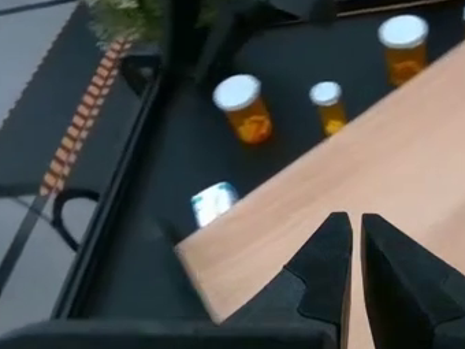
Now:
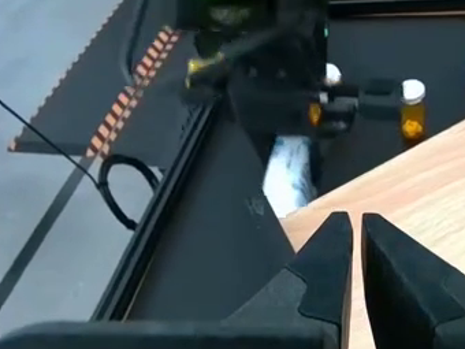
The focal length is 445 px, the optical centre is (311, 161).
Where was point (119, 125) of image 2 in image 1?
[72, 158]
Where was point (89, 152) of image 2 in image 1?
[43, 190]
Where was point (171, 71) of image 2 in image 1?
[118, 97]
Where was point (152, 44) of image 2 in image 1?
[96, 71]
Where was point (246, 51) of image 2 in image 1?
moved
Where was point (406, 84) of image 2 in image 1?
[320, 86]
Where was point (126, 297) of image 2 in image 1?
hidden
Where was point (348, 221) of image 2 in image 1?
on the gripper
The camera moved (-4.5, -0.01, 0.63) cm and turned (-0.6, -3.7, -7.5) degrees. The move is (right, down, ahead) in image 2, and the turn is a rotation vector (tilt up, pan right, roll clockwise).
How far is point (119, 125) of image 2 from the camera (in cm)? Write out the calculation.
In image 1: (72, 158)
Lens distortion: small
With the camera's turn undone = (72, 158) rotated by (0.6, 3.7, 7.5) degrees = (110, 125)
Disparity in x = 110 − 119 = -9 px, too small to triangulate
Depth ≈ 183.2 cm
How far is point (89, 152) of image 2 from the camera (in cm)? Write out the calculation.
In image 1: (43, 190)
Lens distortion: small
With the camera's turn undone = (43, 190) rotated by (0.6, 3.7, 7.5) degrees = (80, 152)
Disparity in x = 80 − 89 = -9 px, too small to triangulate
Depth ≈ 177.6 cm
